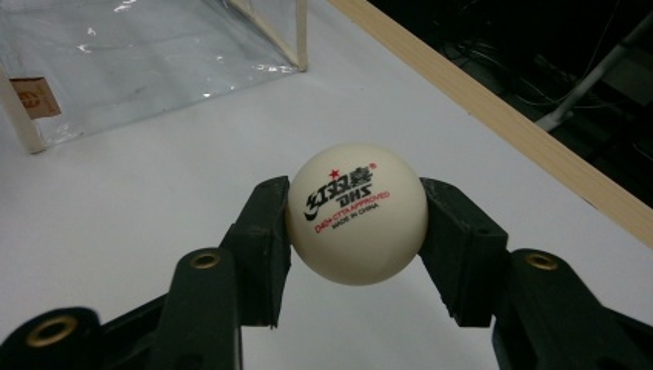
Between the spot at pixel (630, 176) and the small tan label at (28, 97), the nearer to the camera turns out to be the small tan label at (28, 97).
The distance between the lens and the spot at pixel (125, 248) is 213 mm.
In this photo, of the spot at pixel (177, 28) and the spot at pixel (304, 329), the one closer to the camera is the spot at pixel (304, 329).
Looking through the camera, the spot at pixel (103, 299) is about 194 mm away.
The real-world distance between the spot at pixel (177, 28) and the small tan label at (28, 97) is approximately 193 mm.
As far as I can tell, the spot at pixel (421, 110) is 350 mm from the camera.
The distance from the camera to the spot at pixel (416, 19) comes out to 1529 mm.
